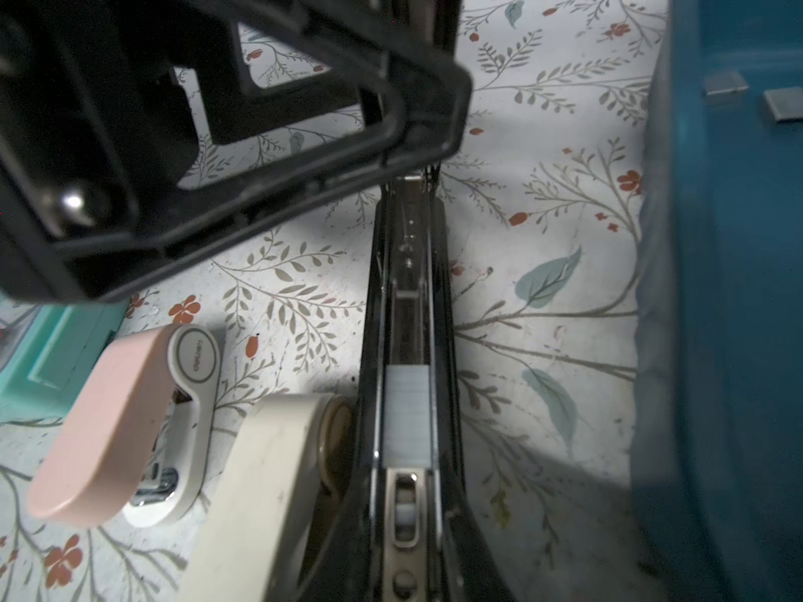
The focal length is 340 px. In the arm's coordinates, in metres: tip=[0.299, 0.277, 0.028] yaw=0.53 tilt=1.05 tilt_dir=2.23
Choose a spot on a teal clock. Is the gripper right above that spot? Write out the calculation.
Teal clock: pixel (21, 360)
Where the gripper would land: (414, 491)
Gap right in the image: about -0.151 m
Gap up in the image: about 0.043 m
Image right, in the arm's axes = (cos(yaw), sin(yaw)) = (cos(0.53), sin(0.53)) = (0.863, 0.506)
Image up, in the arm's axes = (-sin(yaw), cos(yaw)) = (-0.506, 0.863)
Move = gap right * image right + gap up * image up = -0.151 * (0.863, 0.506) + 0.043 * (-0.506, 0.863) = (-0.152, -0.039) m
New position = tip + move = (0.299, 0.277) + (-0.152, -0.039) = (0.147, 0.238) m
Distance to move = sqrt((-0.152)^2 + (-0.039)^2) = 0.157 m
Lined up (within 0.02 m)? 0.157 >= 0.02, so no
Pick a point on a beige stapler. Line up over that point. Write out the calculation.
Beige stapler: pixel (277, 469)
Where the gripper would land: (414, 491)
Gap right in the image: about -0.031 m
Gap up in the image: about 0.003 m
Image right, in the arm's axes = (cos(yaw), sin(yaw)) = (cos(0.53), sin(0.53)) = (0.863, 0.506)
Image up, in the arm's axes = (-sin(yaw), cos(yaw)) = (-0.506, 0.863)
Move = gap right * image right + gap up * image up = -0.031 * (0.863, 0.506) + 0.003 * (-0.506, 0.863) = (-0.028, -0.013) m
New position = tip + move = (0.299, 0.277) + (-0.028, -0.013) = (0.271, 0.264) m
Distance to move = sqrt((-0.028)^2 + (-0.013)^2) = 0.031 m
Lined up before the move (within 0.02 m)? 0.031 >= 0.02, so no
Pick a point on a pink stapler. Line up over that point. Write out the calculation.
Pink stapler: pixel (115, 416)
Where the gripper would land: (414, 491)
Gap right in the image: about -0.087 m
Gap up in the image: about 0.017 m
Image right, in the arm's axes = (cos(yaw), sin(yaw)) = (cos(0.53), sin(0.53)) = (0.863, 0.506)
Image up, in the arm's axes = (-sin(yaw), cos(yaw)) = (-0.506, 0.863)
Move = gap right * image right + gap up * image up = -0.087 * (0.863, 0.506) + 0.017 * (-0.506, 0.863) = (-0.084, -0.029) m
New position = tip + move = (0.299, 0.277) + (-0.084, -0.029) = (0.215, 0.248) m
Distance to move = sqrt((-0.084)^2 + (-0.029)^2) = 0.089 m
Lined up before the move (within 0.02 m)? 0.089 >= 0.02, so no
